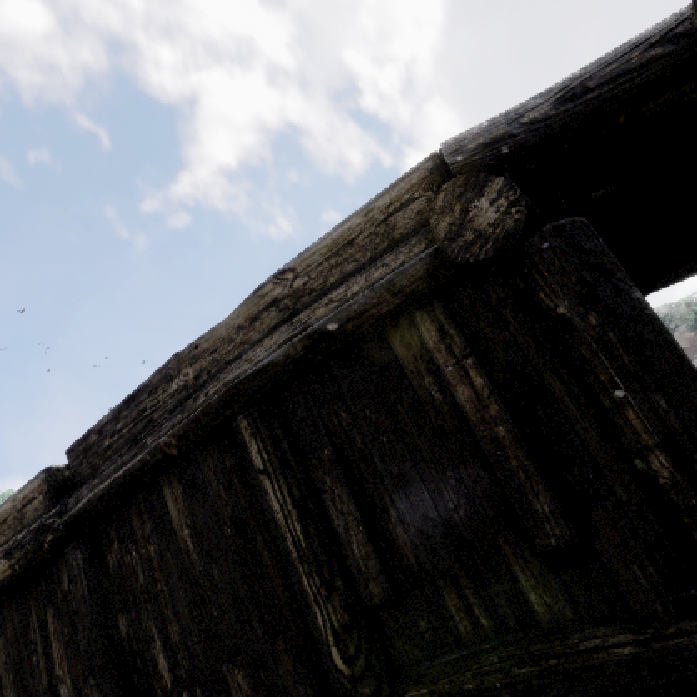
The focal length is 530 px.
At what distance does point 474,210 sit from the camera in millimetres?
3139

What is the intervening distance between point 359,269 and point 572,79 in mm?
1671

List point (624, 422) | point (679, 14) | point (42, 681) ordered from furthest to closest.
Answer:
point (42, 681) > point (679, 14) > point (624, 422)

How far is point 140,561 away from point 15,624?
2.01 metres

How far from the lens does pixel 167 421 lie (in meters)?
4.53

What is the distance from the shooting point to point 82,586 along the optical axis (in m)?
4.75

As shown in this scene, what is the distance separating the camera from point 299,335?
3840 millimetres

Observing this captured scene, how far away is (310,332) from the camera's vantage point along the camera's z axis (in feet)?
12.4

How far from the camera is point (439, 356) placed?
3248mm

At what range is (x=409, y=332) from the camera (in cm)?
345

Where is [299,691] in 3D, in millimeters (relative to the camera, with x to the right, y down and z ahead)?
(-343, 2368, 3534)

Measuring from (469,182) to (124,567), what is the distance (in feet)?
13.6

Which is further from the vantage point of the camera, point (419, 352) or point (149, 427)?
point (149, 427)

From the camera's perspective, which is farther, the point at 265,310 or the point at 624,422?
the point at 265,310

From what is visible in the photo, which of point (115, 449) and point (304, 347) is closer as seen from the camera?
point (304, 347)

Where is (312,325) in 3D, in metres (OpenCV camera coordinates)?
(-0.23, -0.15, 3.78)

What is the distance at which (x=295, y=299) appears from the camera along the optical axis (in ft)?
13.2

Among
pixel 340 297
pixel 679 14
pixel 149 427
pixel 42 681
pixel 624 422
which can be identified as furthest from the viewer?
pixel 42 681

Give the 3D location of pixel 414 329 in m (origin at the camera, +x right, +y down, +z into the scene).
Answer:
(0.43, -0.12, 3.43)

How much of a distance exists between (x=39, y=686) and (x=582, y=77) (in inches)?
258

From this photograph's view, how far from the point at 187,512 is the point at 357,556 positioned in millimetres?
1643

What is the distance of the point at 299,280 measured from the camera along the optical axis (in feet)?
13.2

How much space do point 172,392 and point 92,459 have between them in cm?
119
